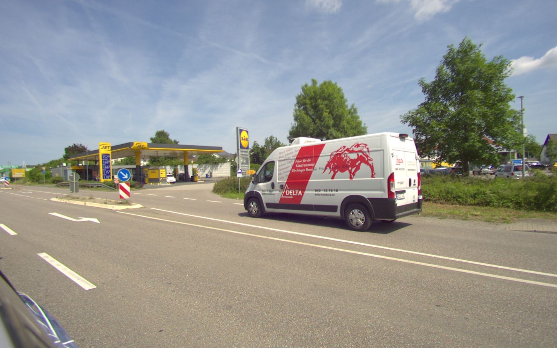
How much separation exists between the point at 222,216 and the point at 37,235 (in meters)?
5.40

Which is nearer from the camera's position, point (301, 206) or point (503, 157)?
point (301, 206)

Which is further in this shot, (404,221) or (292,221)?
(292,221)

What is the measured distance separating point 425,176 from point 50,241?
8.87 metres

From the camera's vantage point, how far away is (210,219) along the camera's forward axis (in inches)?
395

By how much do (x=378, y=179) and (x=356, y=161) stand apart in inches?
29.9

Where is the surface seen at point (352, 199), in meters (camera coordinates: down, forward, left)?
(0.67, 7.54, -2.04)

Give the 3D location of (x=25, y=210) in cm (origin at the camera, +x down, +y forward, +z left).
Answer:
(177, 1398, 1202)

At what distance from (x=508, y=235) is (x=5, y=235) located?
500 inches

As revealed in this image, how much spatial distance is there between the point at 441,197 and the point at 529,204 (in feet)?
25.1

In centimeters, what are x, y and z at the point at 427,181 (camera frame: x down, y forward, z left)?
(18, 629, -333)

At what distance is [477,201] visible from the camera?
1263 centimetres

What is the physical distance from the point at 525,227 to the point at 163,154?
4835 cm

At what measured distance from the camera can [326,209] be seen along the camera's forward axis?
810 centimetres

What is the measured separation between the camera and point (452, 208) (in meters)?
7.60

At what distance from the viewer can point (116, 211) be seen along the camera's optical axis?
1279 cm

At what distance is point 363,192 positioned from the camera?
7.33 metres

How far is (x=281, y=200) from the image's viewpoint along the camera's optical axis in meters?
9.25

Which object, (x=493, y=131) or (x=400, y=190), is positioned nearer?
(x=400, y=190)

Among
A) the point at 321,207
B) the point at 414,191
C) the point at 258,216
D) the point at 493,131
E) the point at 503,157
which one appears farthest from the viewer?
the point at 503,157

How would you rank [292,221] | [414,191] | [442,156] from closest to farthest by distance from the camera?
[414,191] → [442,156] → [292,221]

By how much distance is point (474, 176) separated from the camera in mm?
17629

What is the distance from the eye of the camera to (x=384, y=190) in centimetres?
698
